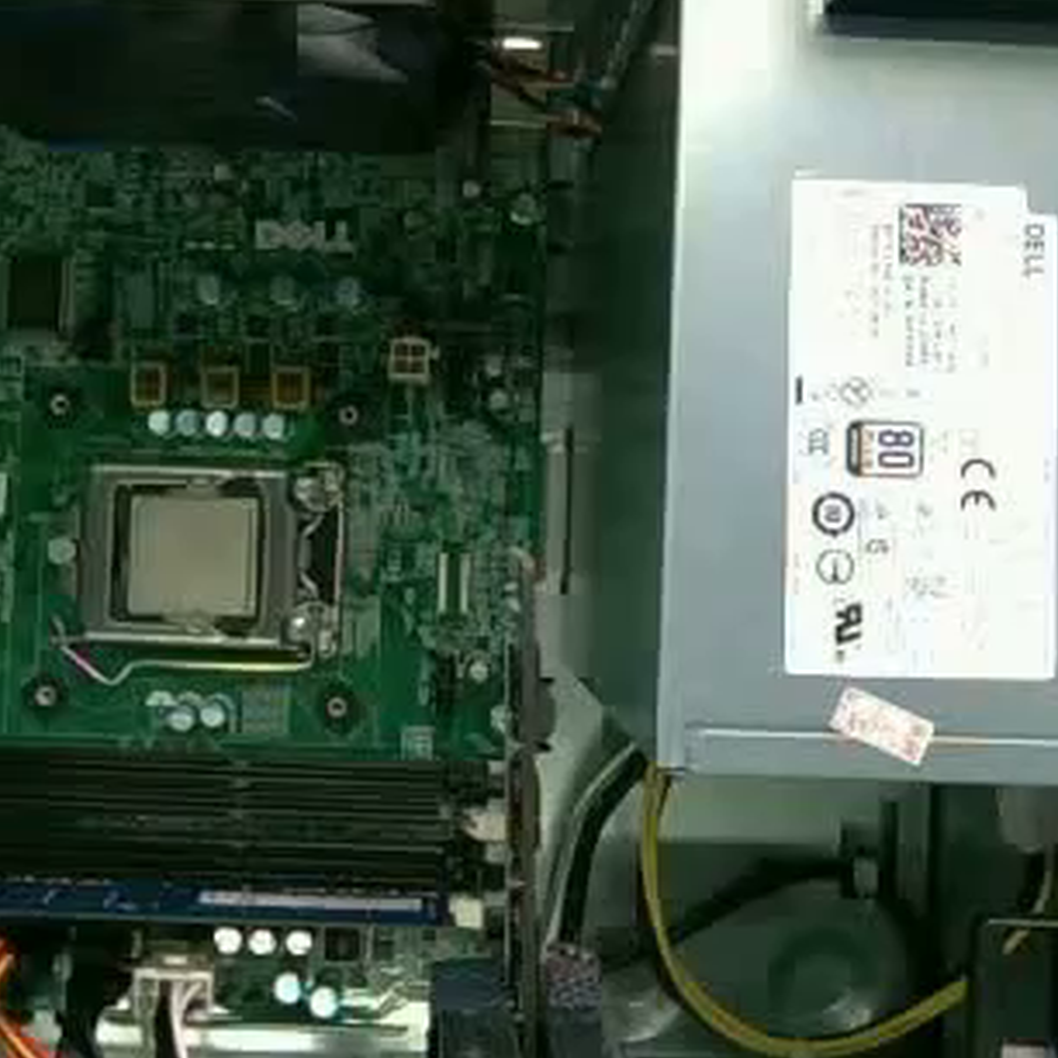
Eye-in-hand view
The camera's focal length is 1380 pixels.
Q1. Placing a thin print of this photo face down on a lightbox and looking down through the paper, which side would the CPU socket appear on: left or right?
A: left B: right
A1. B

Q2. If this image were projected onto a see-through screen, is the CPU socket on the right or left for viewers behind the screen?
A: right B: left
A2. A

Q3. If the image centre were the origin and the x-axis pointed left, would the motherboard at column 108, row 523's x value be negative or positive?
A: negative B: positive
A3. B

